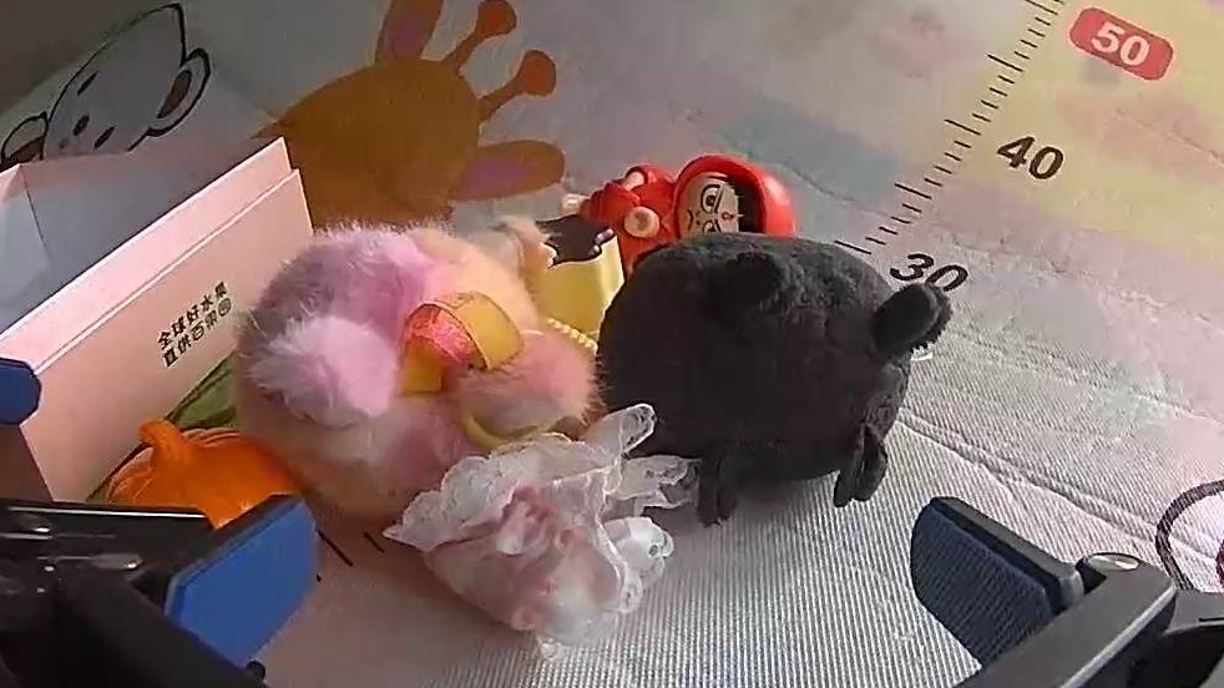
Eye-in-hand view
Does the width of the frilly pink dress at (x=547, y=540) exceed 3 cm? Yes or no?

Yes.

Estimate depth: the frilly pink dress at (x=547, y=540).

The frilly pink dress at (x=547, y=540) sits about 198 mm away.

